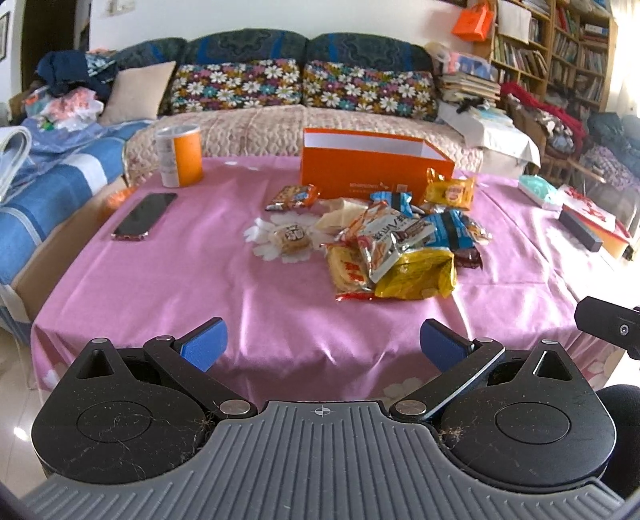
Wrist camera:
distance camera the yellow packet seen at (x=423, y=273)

33 cm

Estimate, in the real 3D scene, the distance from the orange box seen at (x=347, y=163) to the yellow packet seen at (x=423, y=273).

25 cm

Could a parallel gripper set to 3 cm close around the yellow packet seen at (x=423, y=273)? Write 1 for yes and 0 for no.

0

